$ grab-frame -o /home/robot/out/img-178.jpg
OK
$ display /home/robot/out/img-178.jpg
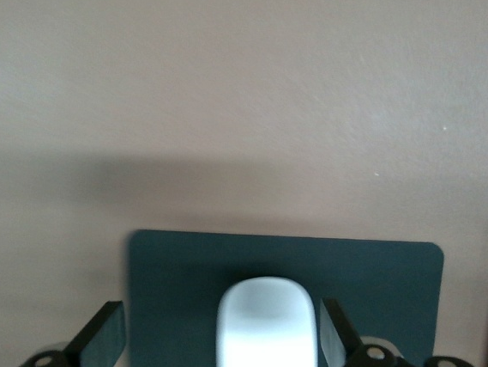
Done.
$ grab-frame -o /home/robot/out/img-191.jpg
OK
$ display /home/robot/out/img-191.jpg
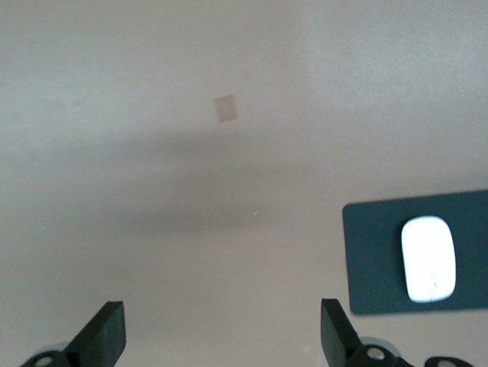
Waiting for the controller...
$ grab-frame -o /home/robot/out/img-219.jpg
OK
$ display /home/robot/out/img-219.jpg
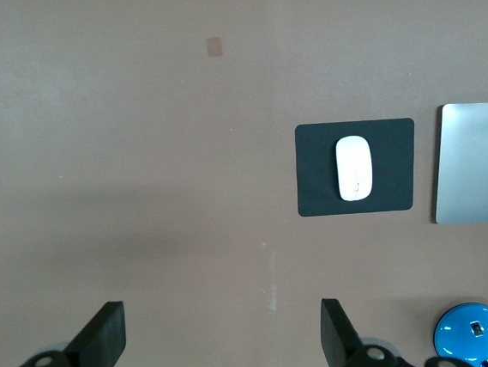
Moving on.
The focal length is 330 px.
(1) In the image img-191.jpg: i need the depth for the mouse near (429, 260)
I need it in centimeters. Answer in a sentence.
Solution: I'd say 40.1 centimeters.
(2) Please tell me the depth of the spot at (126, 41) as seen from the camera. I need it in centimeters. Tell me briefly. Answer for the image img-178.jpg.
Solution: Somewhere near 20.1 centimeters.
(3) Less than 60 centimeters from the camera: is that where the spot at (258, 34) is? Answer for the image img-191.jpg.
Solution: yes
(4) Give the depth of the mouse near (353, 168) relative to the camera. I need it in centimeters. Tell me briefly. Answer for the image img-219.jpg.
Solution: Approximately 56.3 centimeters.
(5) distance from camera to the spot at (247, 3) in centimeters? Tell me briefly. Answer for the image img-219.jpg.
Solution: Approximately 53.1 centimeters.
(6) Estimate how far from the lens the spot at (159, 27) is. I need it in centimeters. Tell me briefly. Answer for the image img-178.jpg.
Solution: About 19.9 centimeters.
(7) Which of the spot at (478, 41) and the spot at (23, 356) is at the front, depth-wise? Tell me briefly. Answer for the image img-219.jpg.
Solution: The spot at (478, 41), I think.
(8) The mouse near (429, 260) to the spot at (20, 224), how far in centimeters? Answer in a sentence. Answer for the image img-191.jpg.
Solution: I'd say 55.3 centimeters.
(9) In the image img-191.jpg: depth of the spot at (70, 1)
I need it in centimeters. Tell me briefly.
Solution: Maybe 39.4 centimeters.
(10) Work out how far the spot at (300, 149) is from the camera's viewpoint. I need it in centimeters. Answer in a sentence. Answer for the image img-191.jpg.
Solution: The spot at (300, 149) sits about 40.4 centimeters away.
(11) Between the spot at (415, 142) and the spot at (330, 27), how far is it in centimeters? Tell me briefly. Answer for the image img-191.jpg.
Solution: roughly 16.5 centimeters
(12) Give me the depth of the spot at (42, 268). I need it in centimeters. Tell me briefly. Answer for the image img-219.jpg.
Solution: Around 60.3 centimeters.
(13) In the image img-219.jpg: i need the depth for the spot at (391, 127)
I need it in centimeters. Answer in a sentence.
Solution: That's 56.8 centimeters.
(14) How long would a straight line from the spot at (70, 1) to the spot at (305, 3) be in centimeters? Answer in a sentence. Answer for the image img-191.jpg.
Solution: I get 27.9 centimeters.
